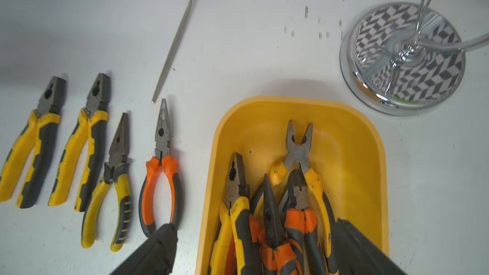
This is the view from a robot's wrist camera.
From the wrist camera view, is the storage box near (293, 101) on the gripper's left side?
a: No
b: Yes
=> a: No
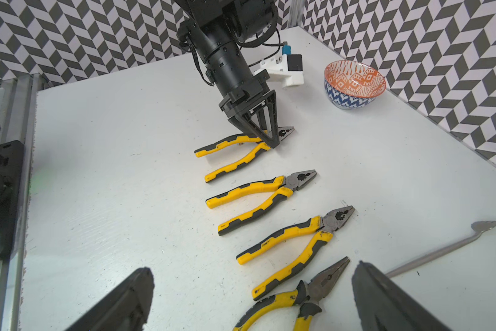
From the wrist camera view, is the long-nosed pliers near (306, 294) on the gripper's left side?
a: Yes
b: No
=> b: No
